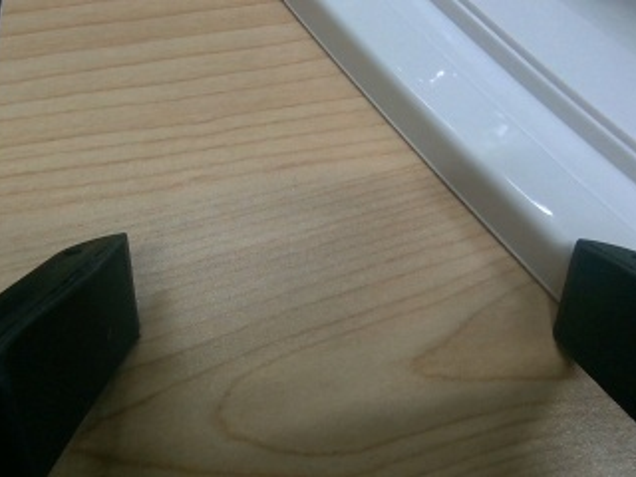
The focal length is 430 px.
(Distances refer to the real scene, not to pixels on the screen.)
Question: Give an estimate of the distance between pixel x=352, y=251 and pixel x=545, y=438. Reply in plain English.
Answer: roughly 58 millimeters

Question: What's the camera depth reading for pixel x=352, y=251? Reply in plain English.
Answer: The camera is 108 millimeters from pixel x=352, y=251.

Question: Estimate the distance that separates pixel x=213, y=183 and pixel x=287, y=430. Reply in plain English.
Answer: Roughly 64 millimeters.

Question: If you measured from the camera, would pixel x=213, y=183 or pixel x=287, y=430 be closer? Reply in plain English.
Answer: It's pixel x=287, y=430.

